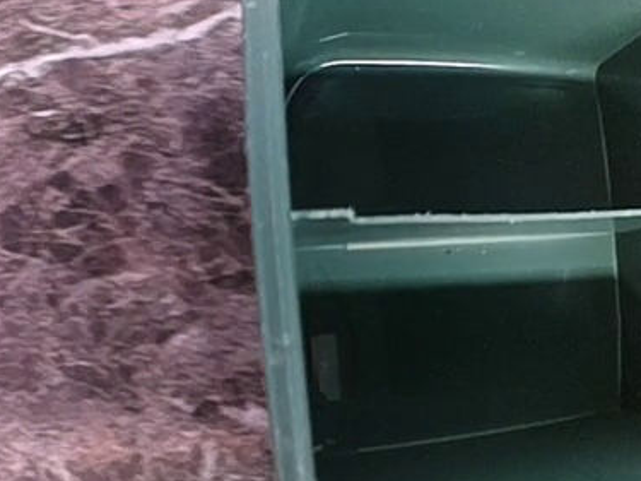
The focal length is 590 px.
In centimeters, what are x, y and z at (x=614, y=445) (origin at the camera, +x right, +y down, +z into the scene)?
(7.8, 5.4, 13.6)

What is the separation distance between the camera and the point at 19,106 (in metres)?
0.152

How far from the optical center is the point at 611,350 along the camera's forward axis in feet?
0.557

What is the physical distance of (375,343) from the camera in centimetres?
16.0

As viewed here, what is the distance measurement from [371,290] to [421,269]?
0.015 metres

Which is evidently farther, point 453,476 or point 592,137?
point 592,137

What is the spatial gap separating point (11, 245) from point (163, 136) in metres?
0.053

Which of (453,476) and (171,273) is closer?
(453,476)

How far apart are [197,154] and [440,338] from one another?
8.5 centimetres

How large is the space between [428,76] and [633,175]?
70mm

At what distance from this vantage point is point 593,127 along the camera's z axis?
0.571ft

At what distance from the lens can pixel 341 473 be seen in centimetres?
14.1

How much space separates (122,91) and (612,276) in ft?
0.521

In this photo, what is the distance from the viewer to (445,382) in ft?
0.533

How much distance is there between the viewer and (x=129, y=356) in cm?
15.3

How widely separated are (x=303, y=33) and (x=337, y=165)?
38 mm

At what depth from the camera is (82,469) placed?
0.486ft

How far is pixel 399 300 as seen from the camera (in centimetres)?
16.2

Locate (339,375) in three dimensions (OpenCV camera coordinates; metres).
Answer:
(0.005, 0.037, 0.158)

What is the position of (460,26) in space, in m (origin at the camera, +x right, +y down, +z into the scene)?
(0.038, -0.059, 0.152)
